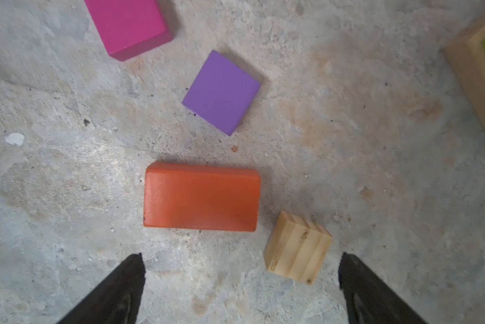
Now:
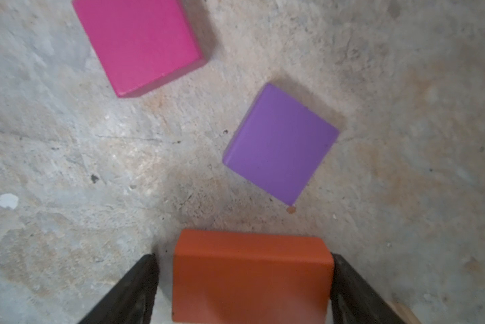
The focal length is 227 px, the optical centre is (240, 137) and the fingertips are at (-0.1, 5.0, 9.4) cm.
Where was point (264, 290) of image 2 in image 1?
[211, 198]
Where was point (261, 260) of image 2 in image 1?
[208, 175]
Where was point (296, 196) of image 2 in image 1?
[234, 129]
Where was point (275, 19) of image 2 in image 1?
[220, 11]
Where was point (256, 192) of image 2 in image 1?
[209, 134]
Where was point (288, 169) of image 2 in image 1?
[226, 108]
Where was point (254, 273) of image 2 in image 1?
[204, 185]
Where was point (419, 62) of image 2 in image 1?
[318, 45]
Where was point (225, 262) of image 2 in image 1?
[183, 176]
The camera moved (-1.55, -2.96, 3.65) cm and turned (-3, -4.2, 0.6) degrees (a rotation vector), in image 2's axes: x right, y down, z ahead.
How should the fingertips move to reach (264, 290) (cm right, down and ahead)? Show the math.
In image 1: (211, 198)
Lens distortion: small
With the camera's turn undone = (211, 198) rotated by (3, 4.2, -0.6) degrees = (229, 185)
Disparity in y = 185 - 290 = -105 px
Pixels from centre = 185 - 137 = 48 px
Depth = (focal length × move down - pixels from centre × move ahead) / disparity = (227 × (-2.96) - 48 × 3.65) / (-105) = (-671.92 - 175.2) / (-105) = -847.12 / (-105) = 8.1 cm
Right of the camera ≈ 0.9 cm
Down from the camera ≈ 5.1 cm
Offset = (right, down, depth) - fingertips = (0.9, 5.1, 8.1) - (-0.1, 5.0, 9.4) = (1.0, 0.1, -1.3) cm
Would closing now pinch that exact spot? yes
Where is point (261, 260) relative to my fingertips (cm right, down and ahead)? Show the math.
In image 1: (208, 175)
Lens distortion: small
With the camera's turn undone = (208, 175) rotated by (3, 4.2, -0.6) degrees = (225, 163)
Disparity in y = 163 - 260 = -97 px
Pixels from centre = 163 - 137 = 26 px
Depth = (focal length × move down - pixels from centre × move ahead) / disparity = (227 × (-2.96) - 26 × 3.65) / (-97) = (-671.92 - 94.9) / (-97) = -766.82 / (-97) = 7.9 cm
Right of the camera ≈ 0.7 cm
Down from the camera ≈ 4.0 cm
Offset = (right, down, depth) - fingertips = (0.7, 4.0, 7.9) - (-0.1, 5.0, 9.4) = (0.8, -1.0, -1.5) cm
Would closing now pinch that exact spot? maybe
